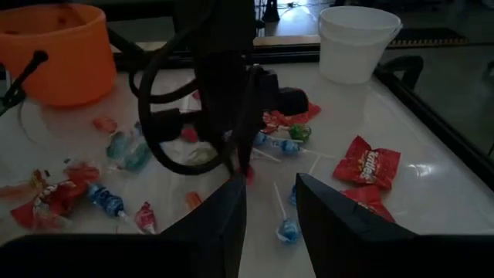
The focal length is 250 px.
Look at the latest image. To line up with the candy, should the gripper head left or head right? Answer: Left
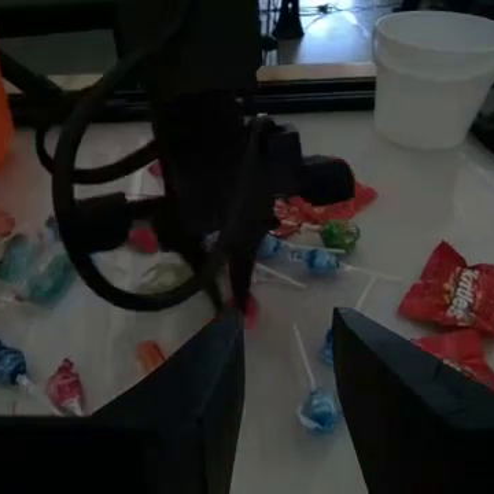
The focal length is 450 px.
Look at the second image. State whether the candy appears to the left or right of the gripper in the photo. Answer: Left
